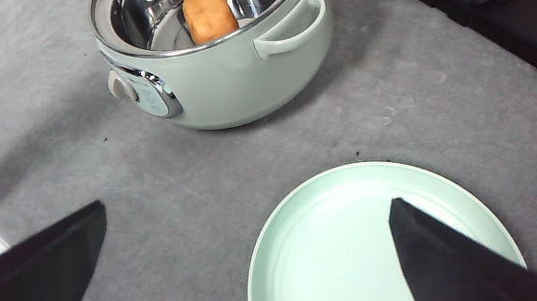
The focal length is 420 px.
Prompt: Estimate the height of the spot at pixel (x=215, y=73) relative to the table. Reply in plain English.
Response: It's 10.5 cm up.

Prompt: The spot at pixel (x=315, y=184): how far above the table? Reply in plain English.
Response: It's 2.3 cm up.

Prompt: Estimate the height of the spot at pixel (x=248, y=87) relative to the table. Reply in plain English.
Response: It's 7.5 cm up.

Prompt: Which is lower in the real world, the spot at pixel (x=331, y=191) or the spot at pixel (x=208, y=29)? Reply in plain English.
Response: The spot at pixel (x=331, y=191) is lower.

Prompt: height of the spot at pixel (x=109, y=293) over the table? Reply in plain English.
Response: Its height is 0.0 cm.

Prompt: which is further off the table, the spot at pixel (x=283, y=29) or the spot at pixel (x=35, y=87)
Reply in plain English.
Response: The spot at pixel (x=283, y=29) is higher.

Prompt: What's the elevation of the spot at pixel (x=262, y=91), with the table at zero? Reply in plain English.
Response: Its height is 6.2 cm.

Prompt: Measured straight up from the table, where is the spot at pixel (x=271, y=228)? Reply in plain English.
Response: It's 2.4 cm up.

